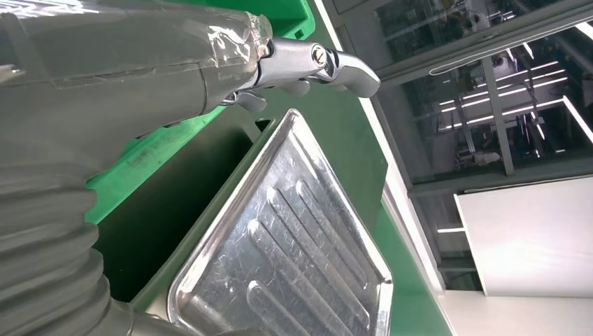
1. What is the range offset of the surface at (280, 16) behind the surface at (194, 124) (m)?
0.155 m.
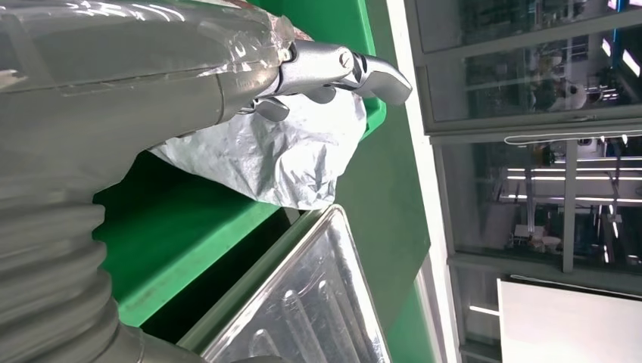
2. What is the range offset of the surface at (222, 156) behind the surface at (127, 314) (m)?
0.047 m.
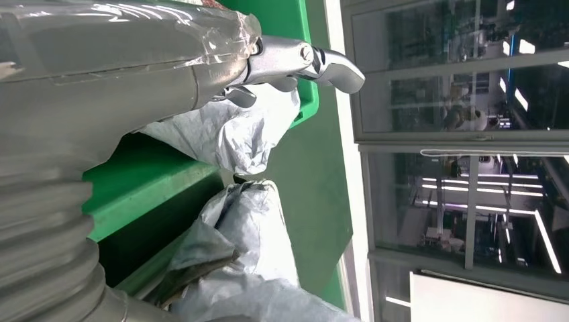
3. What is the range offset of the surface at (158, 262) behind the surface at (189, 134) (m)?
0.039 m.
